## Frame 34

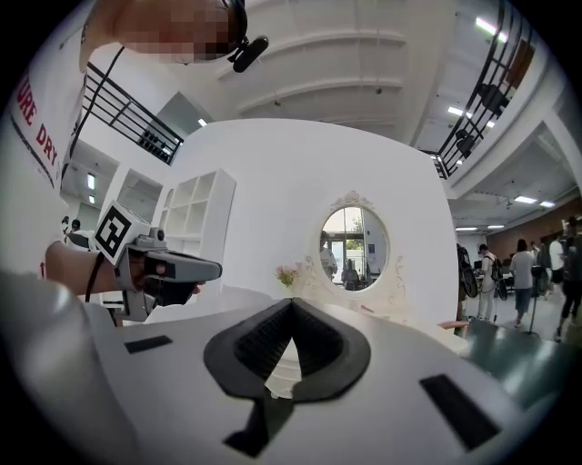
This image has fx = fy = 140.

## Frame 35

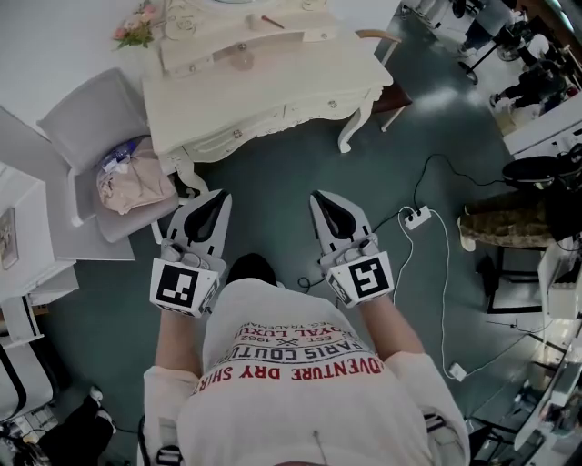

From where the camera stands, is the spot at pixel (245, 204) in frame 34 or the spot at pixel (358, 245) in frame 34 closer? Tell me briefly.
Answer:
The spot at pixel (358, 245) in frame 34 is in front.
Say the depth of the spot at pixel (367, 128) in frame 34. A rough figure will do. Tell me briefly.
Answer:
The spot at pixel (367, 128) in frame 34 sits about 135 inches away.
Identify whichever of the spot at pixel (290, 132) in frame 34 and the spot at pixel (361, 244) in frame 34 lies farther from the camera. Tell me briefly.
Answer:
The spot at pixel (290, 132) in frame 34 is further away.
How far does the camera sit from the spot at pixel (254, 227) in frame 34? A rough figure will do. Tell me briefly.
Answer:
Around 44 inches.
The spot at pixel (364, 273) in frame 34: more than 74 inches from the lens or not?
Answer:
no
